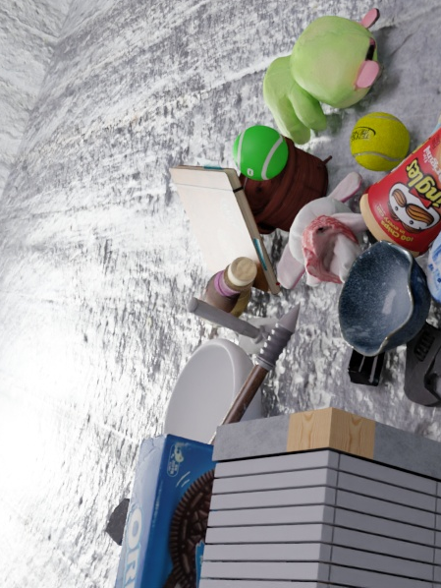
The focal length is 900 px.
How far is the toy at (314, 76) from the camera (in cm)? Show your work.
Edge pixels: (380, 13), (274, 120)
True size ≈ 19.1 cm
Size in the image = √((380 - 274)² + (120 - 13)²) = 151 px
Distance = focal length · true size / size in the image = 900 · 19.1 / 151 = 113.8 cm
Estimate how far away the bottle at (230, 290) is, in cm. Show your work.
Edge pixels: (243, 256), (220, 310)
True size ≈ 7.3 cm
Size in the image = √((243 - 220)² + (310 - 256)²) = 59 px
Distance = focal length · true size / size in the image = 900 · 7.3 / 59 = 111.4 cm
